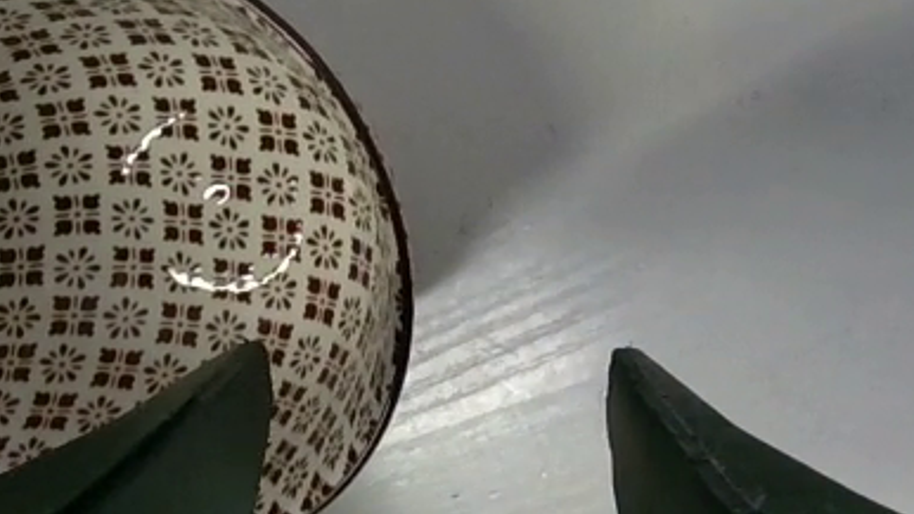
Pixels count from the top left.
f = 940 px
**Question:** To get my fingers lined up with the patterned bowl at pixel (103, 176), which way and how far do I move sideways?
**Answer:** 7.8 centimetres left

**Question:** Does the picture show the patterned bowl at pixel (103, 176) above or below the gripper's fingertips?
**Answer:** above

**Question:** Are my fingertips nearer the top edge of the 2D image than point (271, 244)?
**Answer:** no

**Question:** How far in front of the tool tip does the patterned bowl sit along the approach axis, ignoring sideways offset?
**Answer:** roughly 6.6 centimetres

